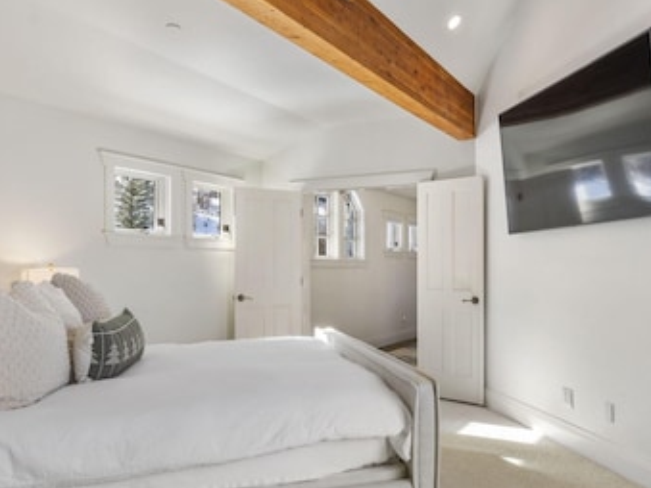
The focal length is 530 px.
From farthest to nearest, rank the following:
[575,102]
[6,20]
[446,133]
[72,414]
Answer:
[446,133] → [6,20] → [575,102] → [72,414]

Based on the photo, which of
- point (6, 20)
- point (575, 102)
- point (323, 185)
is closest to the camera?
point (575, 102)

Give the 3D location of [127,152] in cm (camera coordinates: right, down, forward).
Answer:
(-161, -75, 491)

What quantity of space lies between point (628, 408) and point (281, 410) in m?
1.93

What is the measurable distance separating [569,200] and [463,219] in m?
1.33

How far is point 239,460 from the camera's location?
1.81 metres

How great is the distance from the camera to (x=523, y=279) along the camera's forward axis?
12.0 ft

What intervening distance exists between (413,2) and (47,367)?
9.25 feet

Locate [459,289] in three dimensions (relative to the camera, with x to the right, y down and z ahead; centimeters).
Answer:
(116, 39, 435)

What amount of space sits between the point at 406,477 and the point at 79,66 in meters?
3.55

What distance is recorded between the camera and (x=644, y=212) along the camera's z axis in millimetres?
2458

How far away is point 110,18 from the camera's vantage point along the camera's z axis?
11.7 feet

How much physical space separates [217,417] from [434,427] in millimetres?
770

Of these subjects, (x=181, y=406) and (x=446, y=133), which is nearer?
(x=181, y=406)

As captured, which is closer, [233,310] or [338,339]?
[338,339]

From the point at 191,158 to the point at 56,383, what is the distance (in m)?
3.60

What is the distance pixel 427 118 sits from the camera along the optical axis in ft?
13.3

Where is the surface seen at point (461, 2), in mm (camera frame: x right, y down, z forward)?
(927, -1580, 3527)

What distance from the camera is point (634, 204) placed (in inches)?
99.3

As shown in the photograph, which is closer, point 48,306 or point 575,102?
point 48,306

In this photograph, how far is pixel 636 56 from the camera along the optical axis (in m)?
2.47

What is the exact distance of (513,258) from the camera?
3.81 meters

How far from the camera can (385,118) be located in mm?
5035
